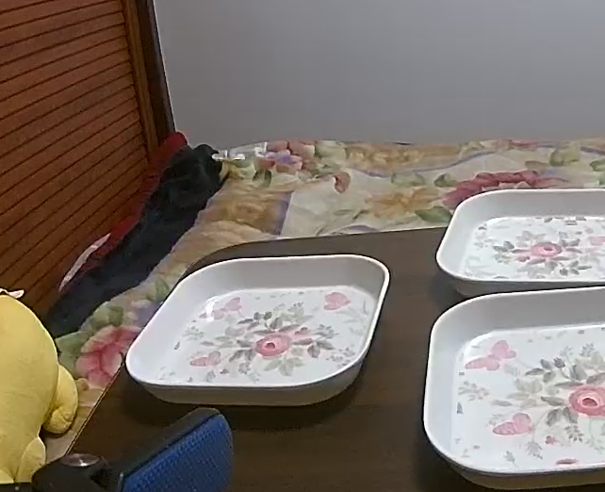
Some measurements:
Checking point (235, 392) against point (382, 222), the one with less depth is point (235, 392).
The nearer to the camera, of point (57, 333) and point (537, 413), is point (537, 413).
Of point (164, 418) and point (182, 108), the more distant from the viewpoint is point (182, 108).
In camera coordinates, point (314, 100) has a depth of 2.30 m.
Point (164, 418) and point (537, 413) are 0.20 m apart.
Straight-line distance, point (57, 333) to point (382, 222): 0.59 m.
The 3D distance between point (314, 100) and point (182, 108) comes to 0.48 m.
